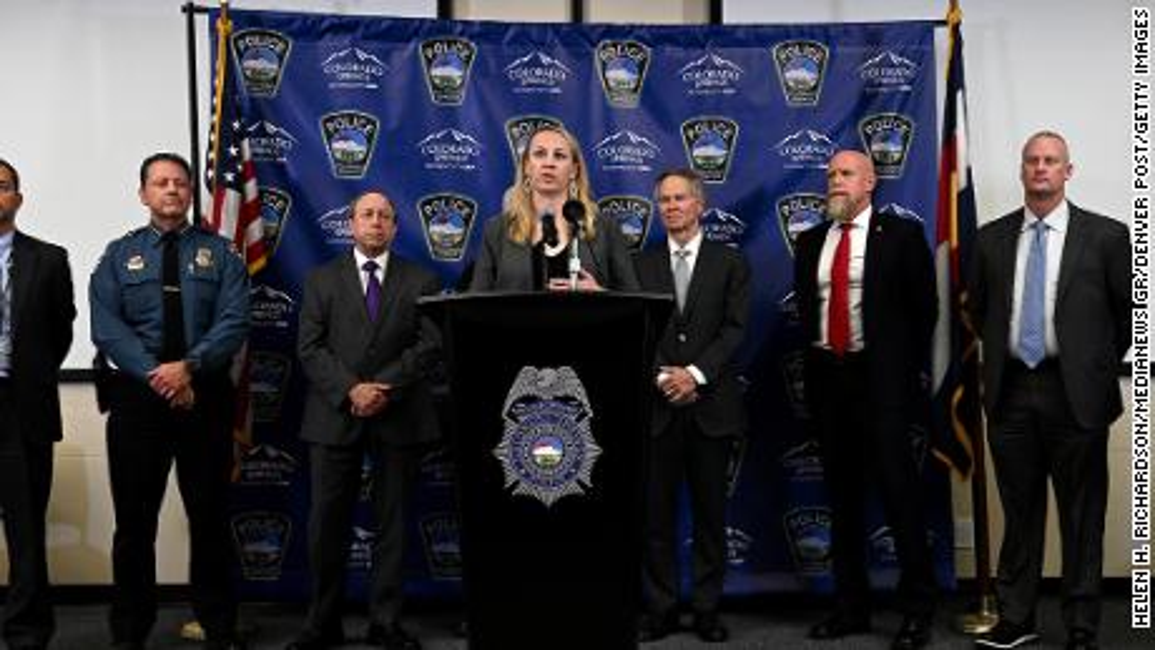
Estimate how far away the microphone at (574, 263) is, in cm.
264.6
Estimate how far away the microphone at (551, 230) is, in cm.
274.7
